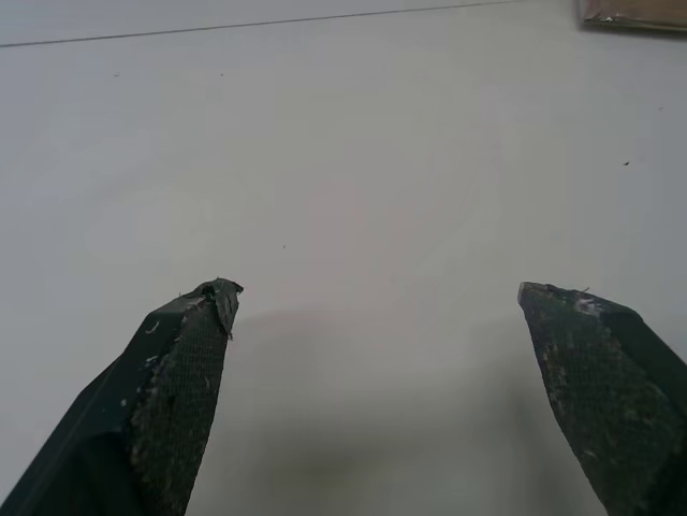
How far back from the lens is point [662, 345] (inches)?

2.6 in

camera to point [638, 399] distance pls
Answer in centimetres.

6.2 cm

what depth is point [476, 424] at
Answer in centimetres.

10.2 cm

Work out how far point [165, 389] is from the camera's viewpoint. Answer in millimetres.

66 mm

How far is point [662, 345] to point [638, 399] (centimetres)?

1.0 cm

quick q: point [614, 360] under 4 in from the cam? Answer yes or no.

yes

